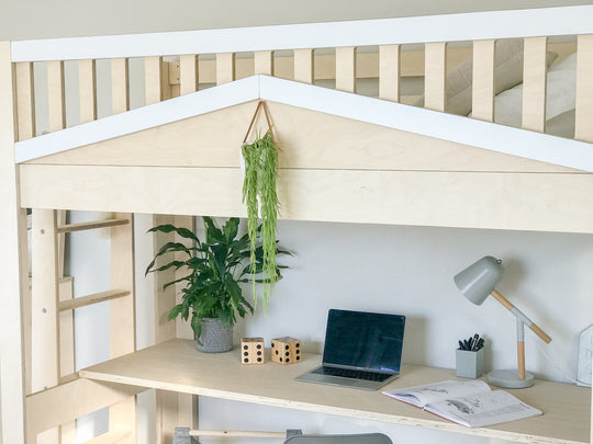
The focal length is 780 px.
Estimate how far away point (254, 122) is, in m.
1.731
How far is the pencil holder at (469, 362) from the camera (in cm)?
222.7
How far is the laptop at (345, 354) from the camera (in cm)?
232.4
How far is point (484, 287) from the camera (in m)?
2.105
